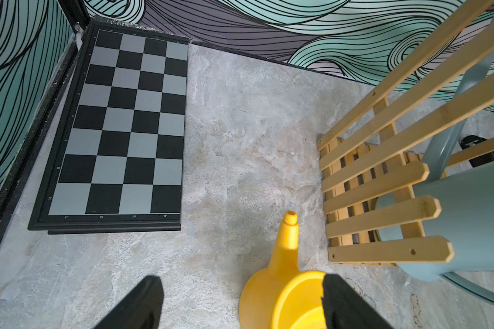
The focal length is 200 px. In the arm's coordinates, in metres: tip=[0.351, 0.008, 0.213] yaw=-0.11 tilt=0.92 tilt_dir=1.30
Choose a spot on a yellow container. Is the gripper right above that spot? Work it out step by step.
Yellow container: at (281, 304)
Where the gripper would land: (209, 275)
Offset right in the image ≈ 0.060 m
Offset up in the image ≈ -0.021 m
Image right, in the arm's axes = (cos(yaw), sin(yaw)) = (cos(-0.11), sin(-0.11)) = (0.994, -0.110)
Image up, in the arm's axes = (-sin(yaw), cos(yaw)) = (0.110, 0.994)
Move = offset right × image right + offset up × image up = 0.060 × (0.994, -0.110) + (-0.021) × (0.110, 0.994) = (0.057, -0.027) m
Goal = tip + move = (0.351, 0.008) + (0.057, -0.027) = (0.408, -0.019) m
Length of the move = √(0.057² + (-0.027)²) = 0.063 m
Lined up (within 0.02 m)? 0.063 ≥ 0.02, so no
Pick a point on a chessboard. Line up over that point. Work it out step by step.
Chessboard: at (110, 187)
Where the gripper would land: (209, 275)
Offset right in the image ≈ -0.132 m
Offset up in the image ≈ 0.094 m
Image right, in the arm's axes = (cos(yaw), sin(yaw)) = (cos(-0.11), sin(-0.11)) = (0.994, -0.110)
Image up, in the arm's axes = (-sin(yaw), cos(yaw)) = (0.110, 0.994)
Move = offset right × image right + offset up × image up = -0.132 × (0.994, -0.110) + 0.094 × (0.110, 0.994) = (-0.121, 0.108) m
Goal = tip + move = (0.351, 0.008) + (-0.121, 0.108) = (0.230, 0.116) m
Length of the move = √((-0.121)² + 0.108²) = 0.162 m
Lined up already (within 0.02 m)? 0.162 ≥ 0.02, so no
